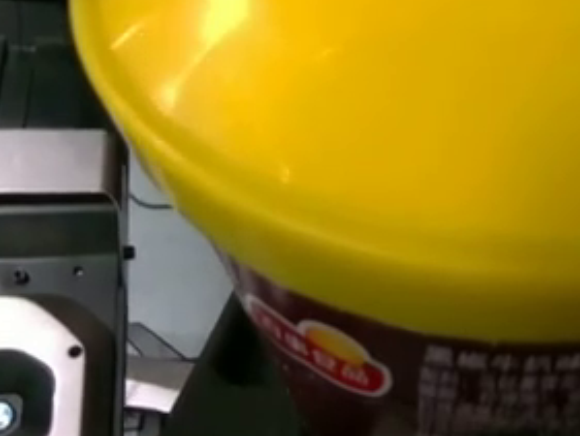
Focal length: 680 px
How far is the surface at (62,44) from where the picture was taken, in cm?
51.3 centimeters
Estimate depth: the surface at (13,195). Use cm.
44.9 centimeters
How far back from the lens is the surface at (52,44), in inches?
20.2 inches
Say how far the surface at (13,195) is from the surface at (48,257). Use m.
0.044 meters
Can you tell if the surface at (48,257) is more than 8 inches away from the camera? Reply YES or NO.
YES
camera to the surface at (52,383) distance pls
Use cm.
40.5 centimeters
